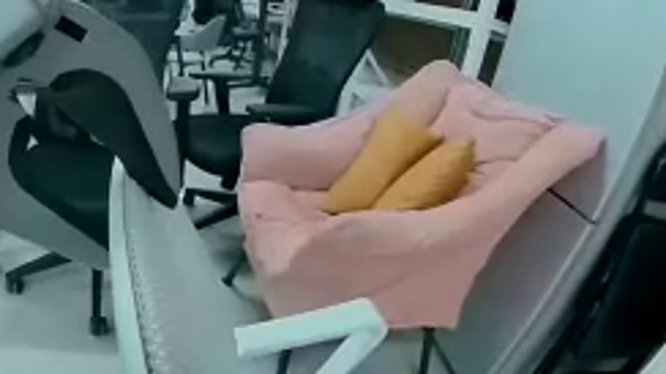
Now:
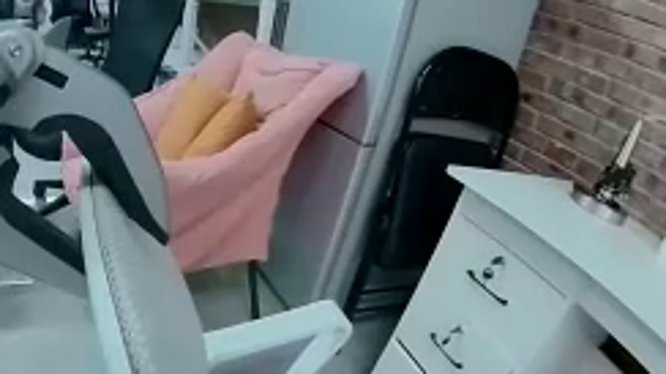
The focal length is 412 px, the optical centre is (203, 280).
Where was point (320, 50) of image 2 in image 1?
[545, 100]
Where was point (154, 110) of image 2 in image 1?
[342, 138]
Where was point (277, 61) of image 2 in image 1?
[494, 104]
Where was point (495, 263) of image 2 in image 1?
out of view
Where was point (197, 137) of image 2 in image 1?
[400, 180]
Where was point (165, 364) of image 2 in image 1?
moved
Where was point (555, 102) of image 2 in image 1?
out of view
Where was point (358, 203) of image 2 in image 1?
[566, 282]
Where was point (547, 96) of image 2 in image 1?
out of view
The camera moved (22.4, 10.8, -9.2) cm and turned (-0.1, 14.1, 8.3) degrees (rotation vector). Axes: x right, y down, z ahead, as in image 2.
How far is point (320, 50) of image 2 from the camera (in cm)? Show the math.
Same point in image 1: (545, 100)
Lens distortion: too large to triangulate
Depth by eye ~ 108.8 cm
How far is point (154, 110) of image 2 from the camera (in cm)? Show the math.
Same point in image 1: (342, 138)
Lens distortion: too large to triangulate
Depth by eye ~ 129.1 cm
